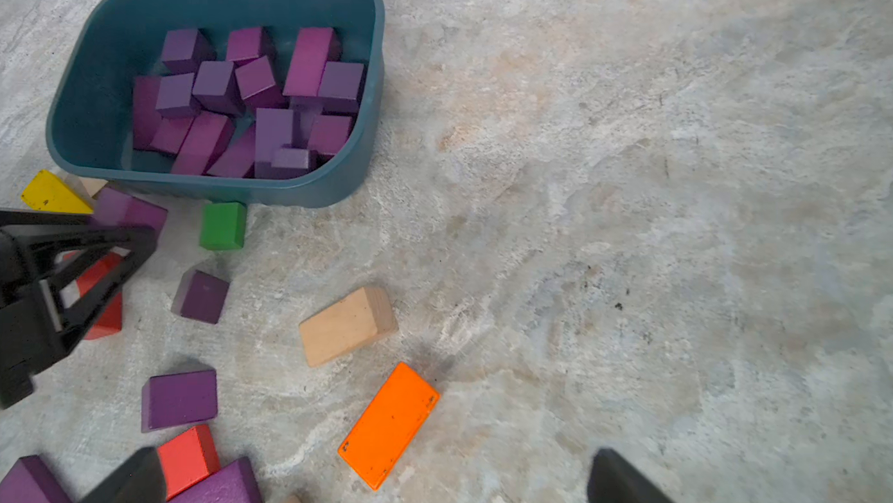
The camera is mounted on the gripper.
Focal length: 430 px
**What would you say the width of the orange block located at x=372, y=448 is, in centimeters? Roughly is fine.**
approximately 3 cm

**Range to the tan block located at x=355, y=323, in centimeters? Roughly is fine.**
approximately 29 cm

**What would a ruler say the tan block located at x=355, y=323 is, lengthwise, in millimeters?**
approximately 67 mm

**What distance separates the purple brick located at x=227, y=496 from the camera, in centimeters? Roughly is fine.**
approximately 28 cm

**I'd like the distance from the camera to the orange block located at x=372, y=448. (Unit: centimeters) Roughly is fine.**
approximately 26 cm

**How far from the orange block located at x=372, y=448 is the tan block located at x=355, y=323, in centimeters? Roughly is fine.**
approximately 7 cm

